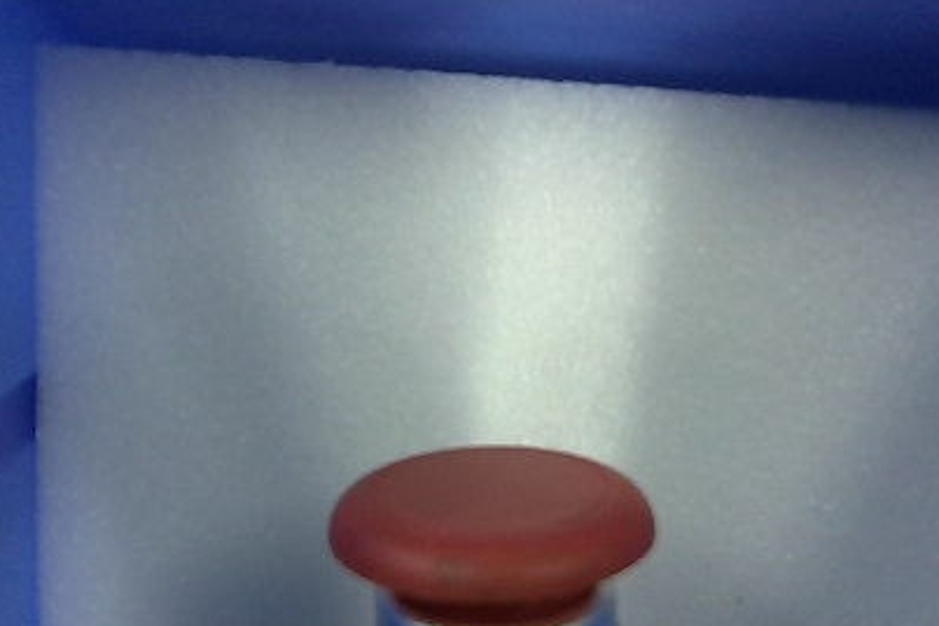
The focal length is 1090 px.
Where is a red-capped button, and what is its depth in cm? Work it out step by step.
Location: (480, 536)
Opposite edges: (330, 537), (652, 537)
Size in pixels = 652 - 330 = 322 px
True size ≈ 4.2 cm
Distance from the camera = focal length · true size / size in pixels = 1090 · 4.2 / 322 = 14.2 cm
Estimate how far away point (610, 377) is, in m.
0.178
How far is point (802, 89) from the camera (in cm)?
16.6
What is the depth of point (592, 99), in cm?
16.9
